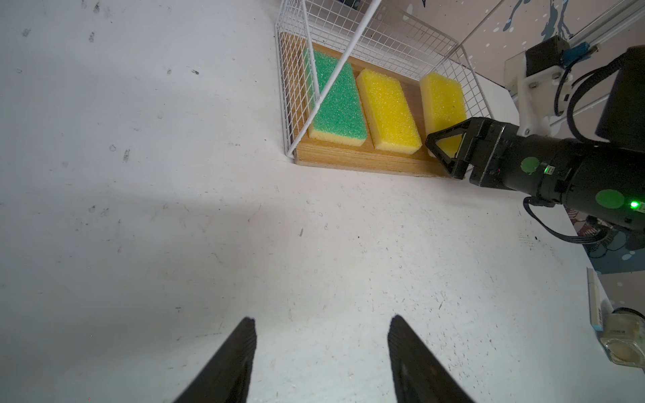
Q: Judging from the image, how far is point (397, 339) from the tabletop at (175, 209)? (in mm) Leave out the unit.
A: 184
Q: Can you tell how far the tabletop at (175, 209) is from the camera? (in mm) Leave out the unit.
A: 186
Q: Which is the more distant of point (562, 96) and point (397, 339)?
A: point (562, 96)
